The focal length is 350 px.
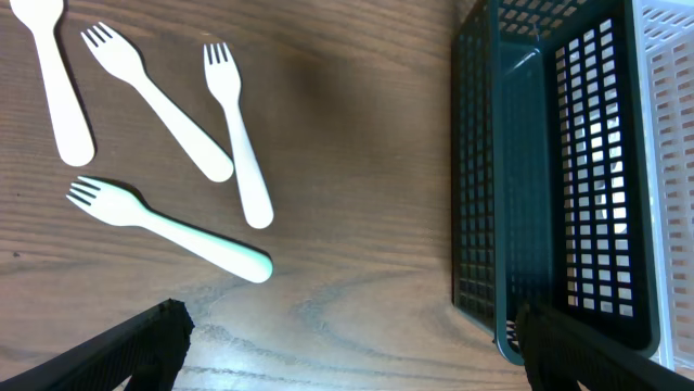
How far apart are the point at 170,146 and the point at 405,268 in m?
0.21

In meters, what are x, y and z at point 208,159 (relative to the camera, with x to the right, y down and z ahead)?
(-0.111, -0.030, 0.277)

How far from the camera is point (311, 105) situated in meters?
0.30

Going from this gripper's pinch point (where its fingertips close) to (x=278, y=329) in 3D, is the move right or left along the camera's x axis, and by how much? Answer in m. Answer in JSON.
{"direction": "left", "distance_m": 0.055}

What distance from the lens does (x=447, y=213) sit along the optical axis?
315 millimetres

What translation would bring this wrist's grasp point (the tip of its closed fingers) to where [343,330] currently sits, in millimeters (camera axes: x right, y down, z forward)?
(-5, 74, 187)

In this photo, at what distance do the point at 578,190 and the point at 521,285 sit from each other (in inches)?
3.83

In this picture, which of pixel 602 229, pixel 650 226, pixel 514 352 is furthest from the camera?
pixel 602 229

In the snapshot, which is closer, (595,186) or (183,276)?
(183,276)

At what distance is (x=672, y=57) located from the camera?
0.35 metres

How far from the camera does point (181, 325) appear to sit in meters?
0.09

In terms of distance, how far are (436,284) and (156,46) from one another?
304 millimetres

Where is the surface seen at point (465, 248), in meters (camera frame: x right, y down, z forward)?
(0.093, 0.041, 0.283)

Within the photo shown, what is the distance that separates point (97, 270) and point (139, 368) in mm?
219

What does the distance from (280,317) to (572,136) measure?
0.30 meters

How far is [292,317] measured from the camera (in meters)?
0.28

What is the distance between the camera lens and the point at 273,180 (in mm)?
287

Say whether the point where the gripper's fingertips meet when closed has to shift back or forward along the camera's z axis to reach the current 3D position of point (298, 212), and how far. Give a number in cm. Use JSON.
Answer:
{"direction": "forward", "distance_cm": 19.3}

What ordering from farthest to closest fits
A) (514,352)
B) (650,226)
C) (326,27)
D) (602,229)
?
1. (326,27)
2. (602,229)
3. (650,226)
4. (514,352)

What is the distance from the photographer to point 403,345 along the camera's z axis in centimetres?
29.1

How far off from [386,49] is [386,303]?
0.23 m

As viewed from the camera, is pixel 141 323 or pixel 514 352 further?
pixel 514 352

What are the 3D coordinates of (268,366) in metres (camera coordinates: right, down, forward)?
(-0.062, 0.129, 0.267)

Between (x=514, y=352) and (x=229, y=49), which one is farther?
(x=229, y=49)

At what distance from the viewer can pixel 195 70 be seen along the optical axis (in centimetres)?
28.6

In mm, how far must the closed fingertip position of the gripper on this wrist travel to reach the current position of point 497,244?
172

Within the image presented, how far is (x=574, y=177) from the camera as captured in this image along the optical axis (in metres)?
0.31
